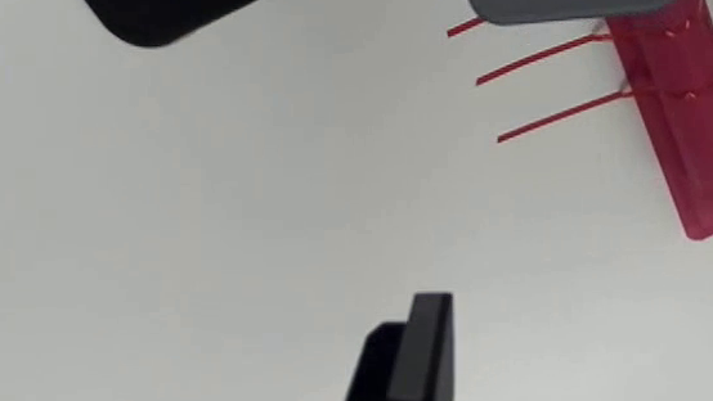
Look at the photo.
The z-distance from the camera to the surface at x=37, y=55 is 37.3 centimeters.
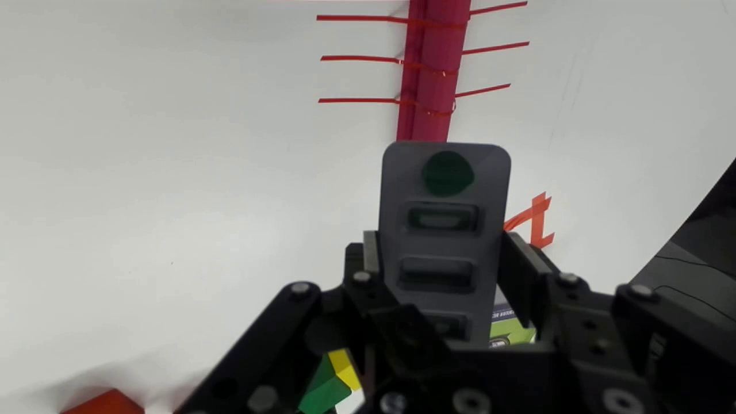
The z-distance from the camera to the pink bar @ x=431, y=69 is 27.5 centimeters.
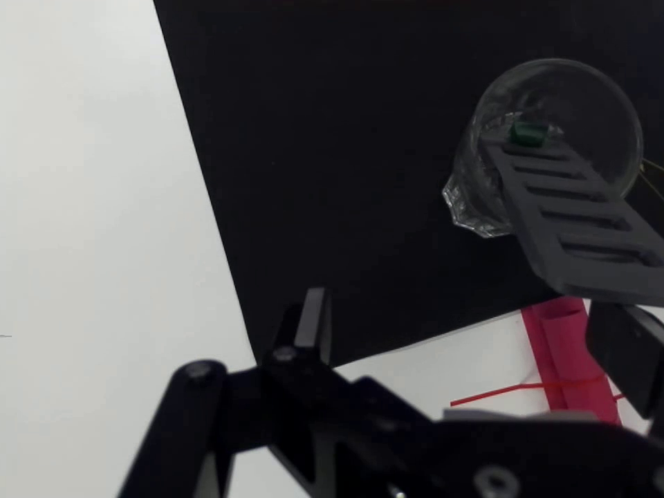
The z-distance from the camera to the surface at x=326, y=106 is 34.1 centimeters.
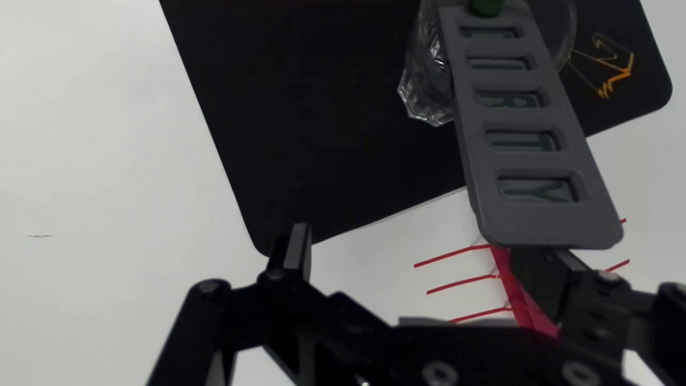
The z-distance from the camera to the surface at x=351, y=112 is 30.5 centimeters.
